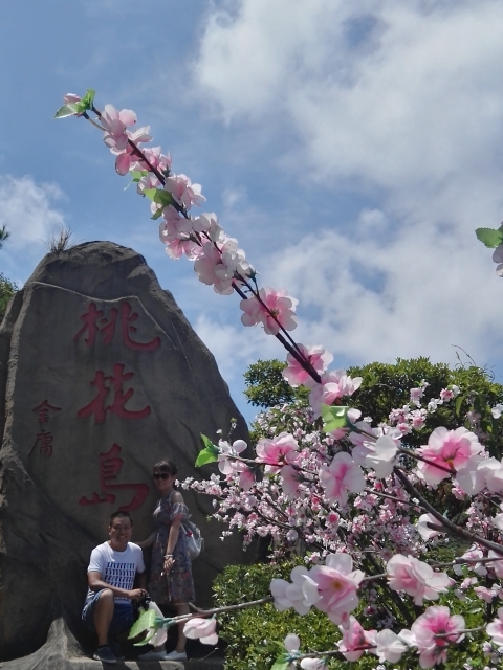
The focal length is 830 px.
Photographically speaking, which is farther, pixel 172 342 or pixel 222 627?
pixel 172 342

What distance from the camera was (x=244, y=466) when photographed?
6.62ft

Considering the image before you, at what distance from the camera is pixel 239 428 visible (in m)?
7.60

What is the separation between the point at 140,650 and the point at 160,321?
2955 mm

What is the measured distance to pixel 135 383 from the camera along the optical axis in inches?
289

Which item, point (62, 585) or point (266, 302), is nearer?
point (266, 302)

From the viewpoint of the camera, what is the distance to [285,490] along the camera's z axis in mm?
1647

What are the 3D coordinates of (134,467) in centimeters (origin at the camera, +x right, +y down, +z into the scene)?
(-102, 116, 711)

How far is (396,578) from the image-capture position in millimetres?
1260

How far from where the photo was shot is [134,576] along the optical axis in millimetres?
6183

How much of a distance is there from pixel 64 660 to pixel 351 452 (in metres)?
5.07

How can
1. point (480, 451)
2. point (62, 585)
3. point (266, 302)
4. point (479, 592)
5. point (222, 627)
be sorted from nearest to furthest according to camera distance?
point (480, 451) → point (266, 302) → point (479, 592) → point (222, 627) → point (62, 585)

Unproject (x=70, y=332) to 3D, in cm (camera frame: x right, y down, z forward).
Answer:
(-165, -2, 746)

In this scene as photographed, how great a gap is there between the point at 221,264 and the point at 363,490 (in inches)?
19.8

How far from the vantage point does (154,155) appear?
1653mm

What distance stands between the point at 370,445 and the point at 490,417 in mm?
1373

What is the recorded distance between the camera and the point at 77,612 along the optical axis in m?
6.67

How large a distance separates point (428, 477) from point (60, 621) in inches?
225

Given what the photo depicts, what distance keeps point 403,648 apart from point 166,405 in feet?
20.0

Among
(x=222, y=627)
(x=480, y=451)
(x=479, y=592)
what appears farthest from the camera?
(x=222, y=627)

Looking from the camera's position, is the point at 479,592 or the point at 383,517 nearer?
the point at 479,592

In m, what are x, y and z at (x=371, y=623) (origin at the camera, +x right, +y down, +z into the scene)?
(0.57, 1.38, 3.92)

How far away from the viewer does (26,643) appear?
652 cm
